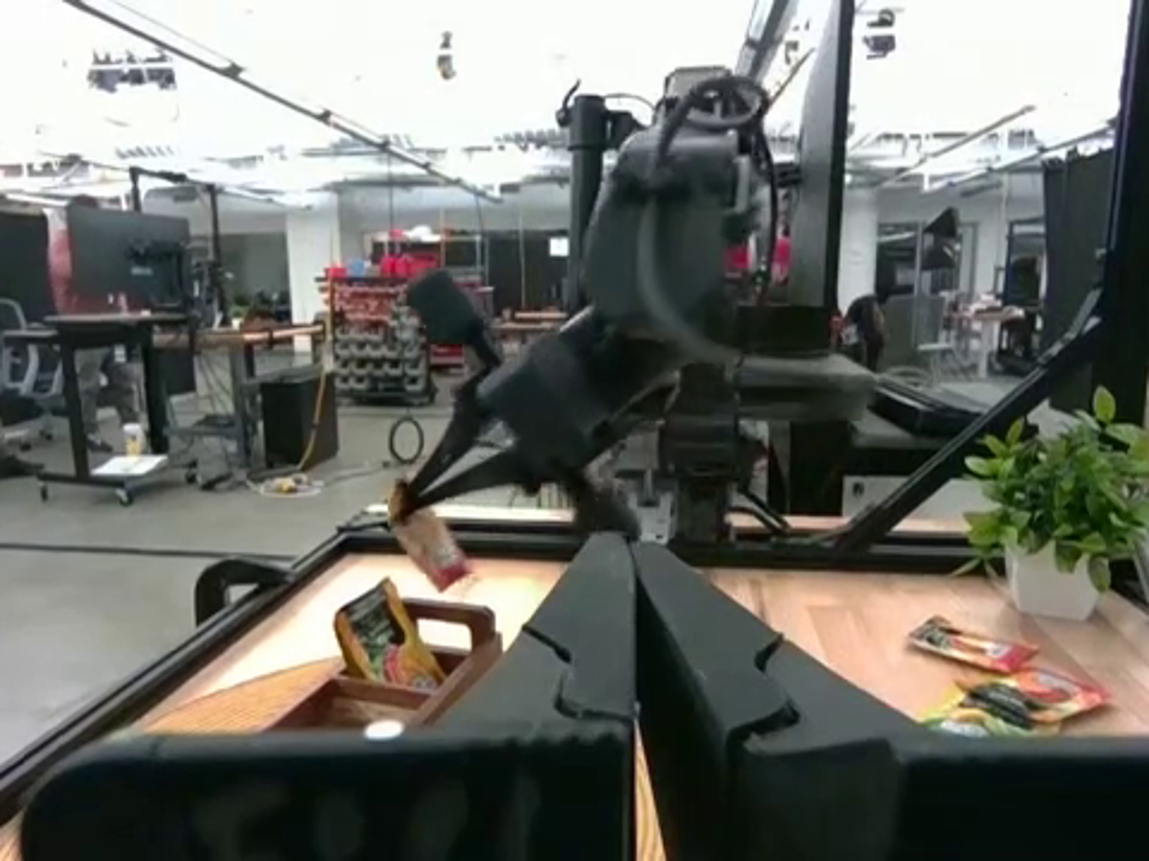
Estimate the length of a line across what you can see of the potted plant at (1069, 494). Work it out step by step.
True size ≈ 13.8 cm
Edges: (1006, 558), (1138, 426)
Apparent size = sqrt((1138 - 1006)^2 + (558 - 426)^2) = 187 px
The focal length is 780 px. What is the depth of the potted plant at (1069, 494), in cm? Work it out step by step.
Depth = focal length * true size / apparent size = 780 * 13.8 / 187 = 57.6 cm
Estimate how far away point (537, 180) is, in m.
4.579
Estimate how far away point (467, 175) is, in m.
4.607
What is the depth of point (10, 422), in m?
3.962
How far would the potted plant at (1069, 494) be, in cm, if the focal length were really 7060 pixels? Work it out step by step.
Depth = focal length * true size / apparent size = 7060 * 13.8 / 187 = 521.0 cm
